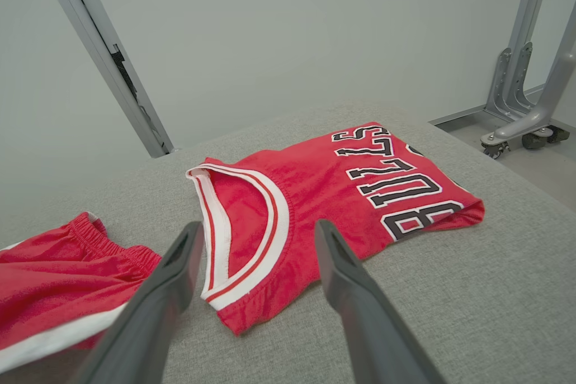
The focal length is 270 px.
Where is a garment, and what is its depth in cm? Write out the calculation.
Location: (351, 178)
Edge pixels: (207, 253), (421, 153)
Span in the image = √((421 − 207)² + (253 − 153)²) = 236 px
Actual span ≈ 21.5 cm
Distance from the camera = focal length × actual span ÷ span in the image = 270 × 21.5 ÷ 236 = 24.6 cm
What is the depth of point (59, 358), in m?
0.202
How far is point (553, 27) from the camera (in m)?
0.702
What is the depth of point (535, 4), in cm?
66.3
